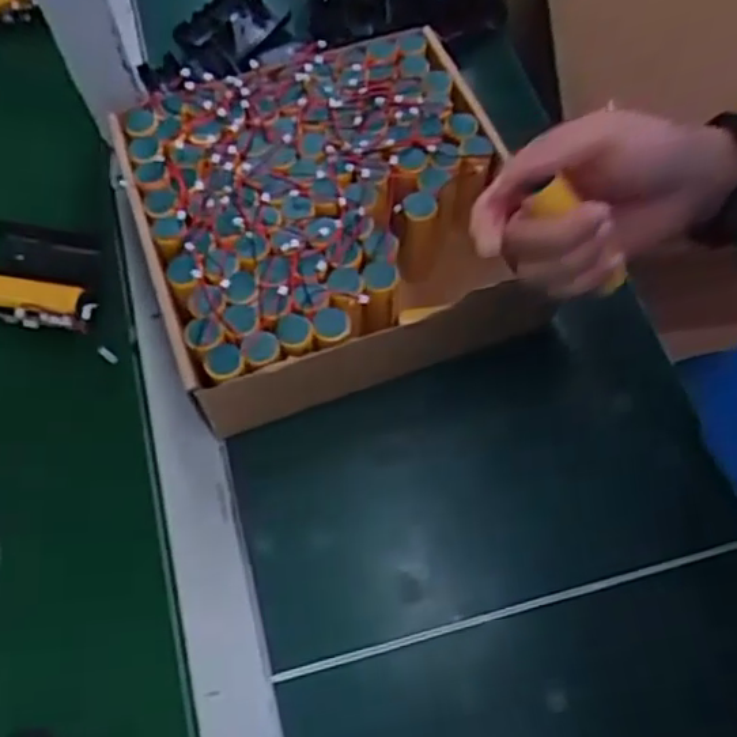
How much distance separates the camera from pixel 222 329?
1.475 ft

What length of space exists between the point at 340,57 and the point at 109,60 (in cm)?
15.8

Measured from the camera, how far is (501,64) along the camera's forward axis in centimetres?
65.0

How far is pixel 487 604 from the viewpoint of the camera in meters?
0.454

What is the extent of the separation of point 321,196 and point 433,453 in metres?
0.177

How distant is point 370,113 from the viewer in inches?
20.46

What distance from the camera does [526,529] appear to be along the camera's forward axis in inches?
18.43

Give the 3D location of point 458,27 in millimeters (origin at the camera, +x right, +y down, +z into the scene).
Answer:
(76, -286, 657)

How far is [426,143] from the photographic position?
0.511 metres

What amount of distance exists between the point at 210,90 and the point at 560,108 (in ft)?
1.034

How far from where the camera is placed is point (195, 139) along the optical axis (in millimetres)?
517

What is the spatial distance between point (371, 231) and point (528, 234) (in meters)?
0.127

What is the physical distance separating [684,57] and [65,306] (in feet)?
1.765

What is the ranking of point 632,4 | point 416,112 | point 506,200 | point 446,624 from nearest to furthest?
point 506,200
point 446,624
point 416,112
point 632,4

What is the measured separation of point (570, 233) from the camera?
1.219 feet

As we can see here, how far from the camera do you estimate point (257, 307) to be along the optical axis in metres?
0.460

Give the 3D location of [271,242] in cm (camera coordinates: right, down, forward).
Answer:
(-5.9, -7.7, 47.7)

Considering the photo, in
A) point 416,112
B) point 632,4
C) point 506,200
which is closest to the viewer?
point 506,200

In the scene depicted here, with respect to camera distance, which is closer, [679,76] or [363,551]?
[363,551]

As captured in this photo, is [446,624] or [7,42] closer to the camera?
[446,624]

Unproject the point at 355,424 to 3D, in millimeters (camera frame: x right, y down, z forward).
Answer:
(-8, 36, 503)

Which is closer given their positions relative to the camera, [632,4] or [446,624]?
[446,624]

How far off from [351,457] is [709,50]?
47.0cm
